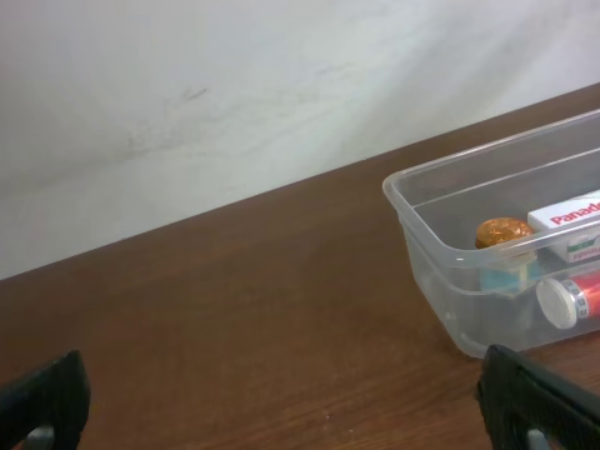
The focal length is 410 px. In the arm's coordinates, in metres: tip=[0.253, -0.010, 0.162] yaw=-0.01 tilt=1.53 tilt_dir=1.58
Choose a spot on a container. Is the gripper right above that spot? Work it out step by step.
Container: pixel (579, 155)
Spot straight below the gripper: below the image
Offset right in the image ≈ 0.231 m
Offset up in the image ≈ 0.269 m
Image right, in the arm's axes = (cos(yaw), sin(yaw)) = (cos(-0.01), sin(-0.01)) = (1.000, -0.010)
Image up, in the arm's axes = (-sin(yaw), cos(yaw)) = (0.010, 1.000)
Move = offset right × image right + offset up × image up = 0.231 × (1.000, -0.010) + 0.269 × (0.010, 1.000) = (0.234, 0.267) m
New position = tip + move = (0.253, -0.010) + (0.234, 0.267) = (0.487, 0.257) m
Distance to move = √(0.234² + 0.267²) = 0.355 m
Lined up (within 0.02 m)? 0.355 ≥ 0.02, so no
